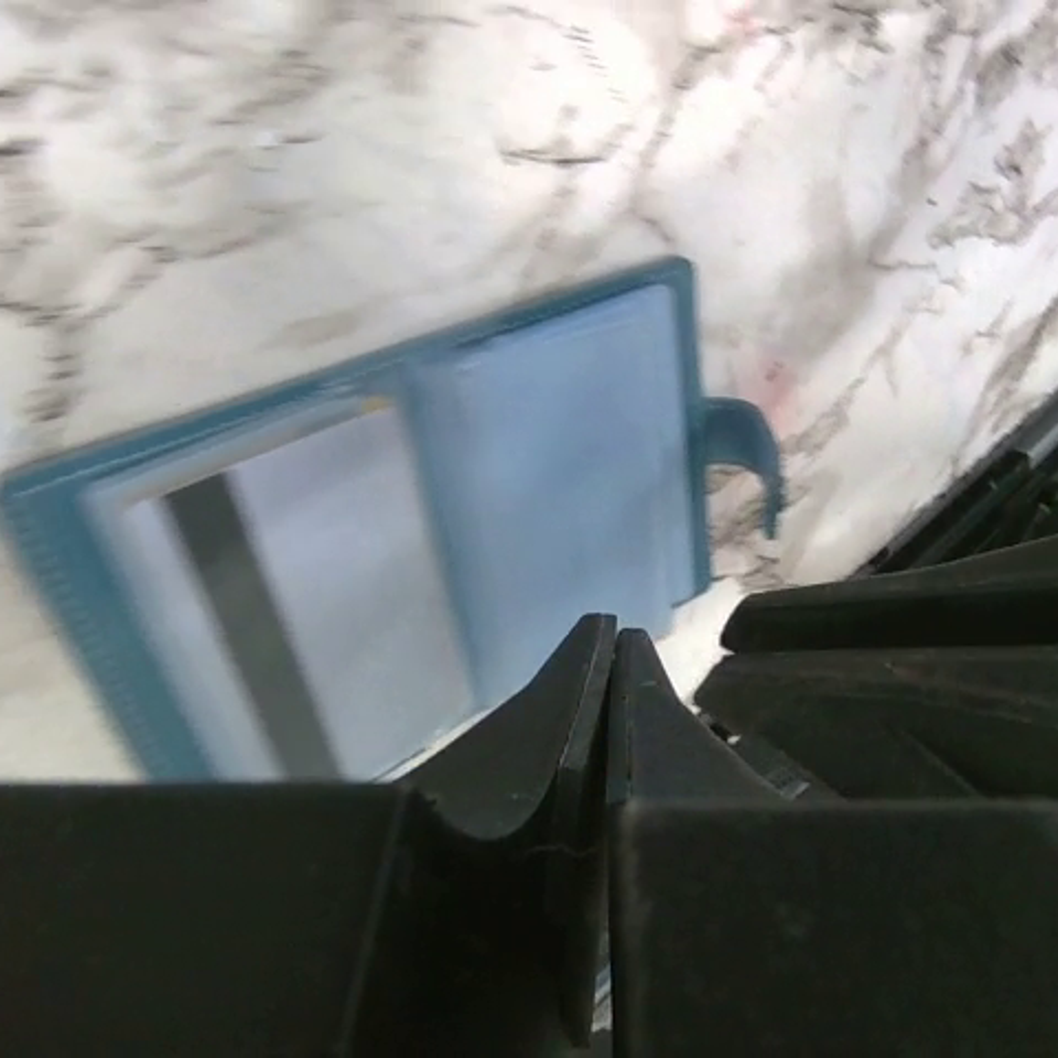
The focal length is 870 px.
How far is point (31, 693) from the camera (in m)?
0.159
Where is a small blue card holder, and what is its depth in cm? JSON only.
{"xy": [294, 578], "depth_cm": 17.7}
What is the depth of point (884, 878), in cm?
3.2
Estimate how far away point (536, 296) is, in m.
0.198
